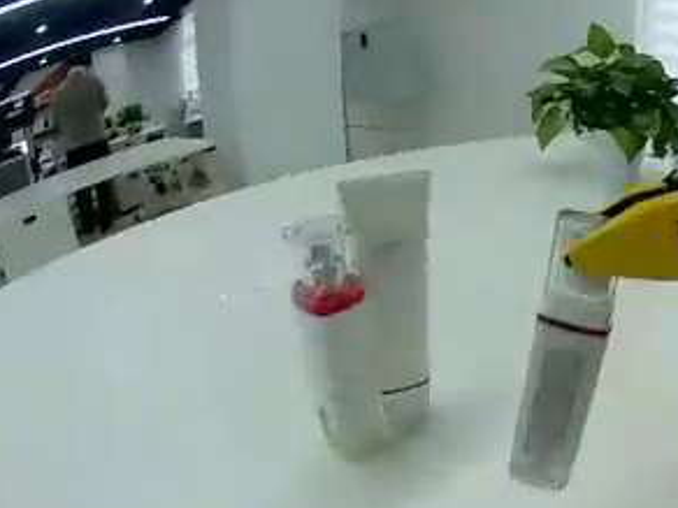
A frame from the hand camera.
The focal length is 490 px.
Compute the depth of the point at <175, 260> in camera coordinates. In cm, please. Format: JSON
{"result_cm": 76.7}
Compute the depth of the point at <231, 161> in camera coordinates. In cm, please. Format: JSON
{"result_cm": 292.3}
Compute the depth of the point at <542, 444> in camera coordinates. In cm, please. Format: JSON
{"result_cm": 17.2}
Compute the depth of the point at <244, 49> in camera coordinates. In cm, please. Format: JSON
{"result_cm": 261.3}
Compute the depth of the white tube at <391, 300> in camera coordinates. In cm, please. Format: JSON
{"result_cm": 31.7}
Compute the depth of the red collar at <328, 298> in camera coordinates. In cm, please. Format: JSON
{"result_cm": 28.3}
